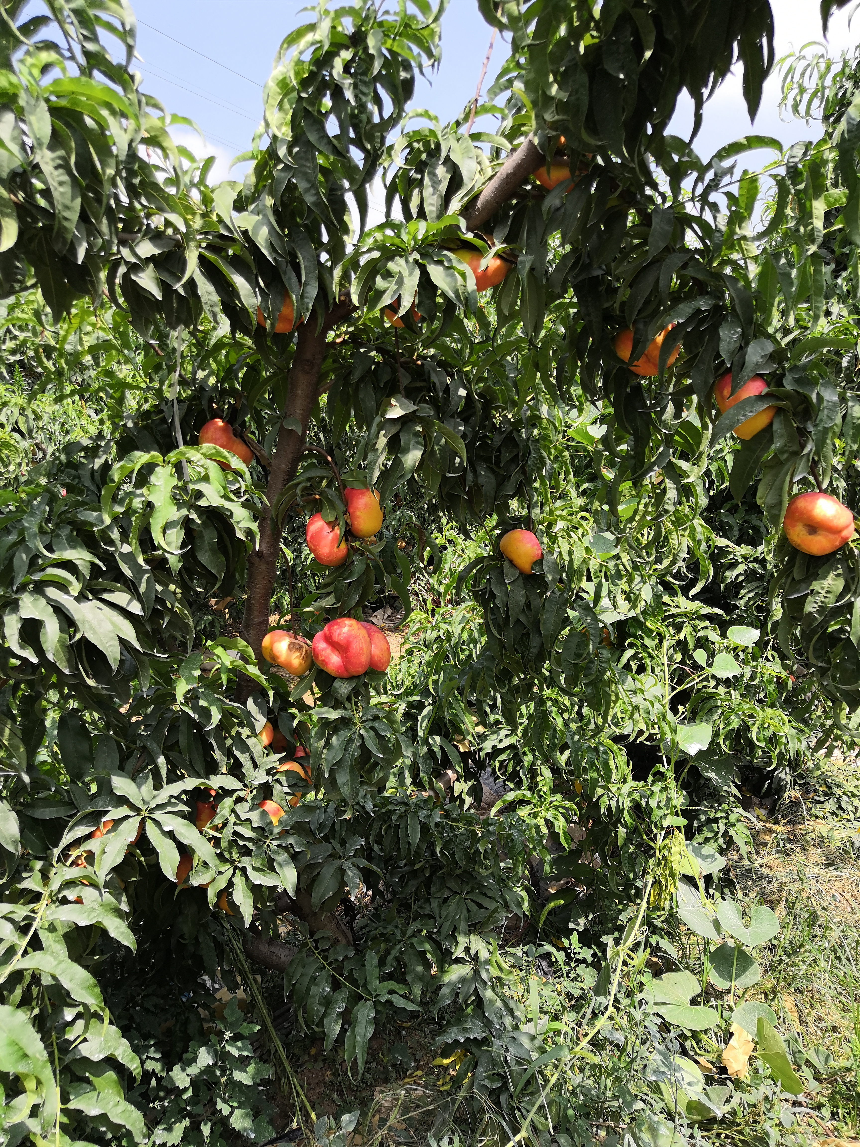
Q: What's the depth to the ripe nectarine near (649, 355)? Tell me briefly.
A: Close to 1006 mm.
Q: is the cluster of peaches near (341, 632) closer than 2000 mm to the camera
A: yes
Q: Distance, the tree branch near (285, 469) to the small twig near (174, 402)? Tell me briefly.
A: Roughly 239 mm.
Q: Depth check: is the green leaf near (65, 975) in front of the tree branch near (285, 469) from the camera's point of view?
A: yes
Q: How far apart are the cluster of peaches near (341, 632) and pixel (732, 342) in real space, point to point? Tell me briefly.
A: About 565 mm apart.
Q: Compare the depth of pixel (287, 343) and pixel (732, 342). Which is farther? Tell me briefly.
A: Pixel (287, 343) is more distant.
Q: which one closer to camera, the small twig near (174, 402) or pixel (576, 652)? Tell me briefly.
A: Should be the small twig near (174, 402).
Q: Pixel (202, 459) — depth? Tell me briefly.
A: Looks like 1004 mm.
